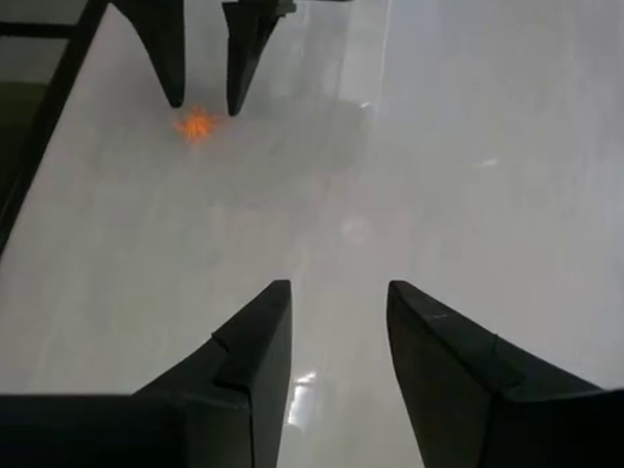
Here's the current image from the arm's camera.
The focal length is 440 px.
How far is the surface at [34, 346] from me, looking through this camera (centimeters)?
25.6 centimeters.
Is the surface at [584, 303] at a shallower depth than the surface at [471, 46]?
Yes.
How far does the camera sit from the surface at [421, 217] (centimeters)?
26.5 centimeters.
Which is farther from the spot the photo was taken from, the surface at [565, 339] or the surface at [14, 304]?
The surface at [14, 304].
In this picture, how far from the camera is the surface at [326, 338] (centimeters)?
24.3 centimeters.
